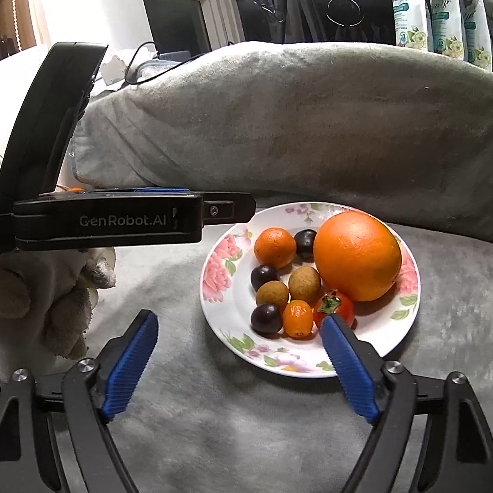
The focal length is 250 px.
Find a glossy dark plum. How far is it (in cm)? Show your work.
Position in the image: (267, 315)
Opposite edges: (250, 321), (282, 316)
Size in pixels = sqrt((282 - 250)**2 + (321 - 316)**2) = 32 px
True size ~ 2.2 cm
Depth = focal length * true size / size in pixels = 250 * 2.2 / 32 = 17.2 cm
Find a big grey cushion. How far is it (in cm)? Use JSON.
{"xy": [216, 437], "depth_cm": 13.0}
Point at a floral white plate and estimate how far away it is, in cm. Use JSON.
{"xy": [384, 321], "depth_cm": 15.3}
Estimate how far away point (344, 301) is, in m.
0.156
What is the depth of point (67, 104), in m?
0.077
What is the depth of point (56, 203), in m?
0.070
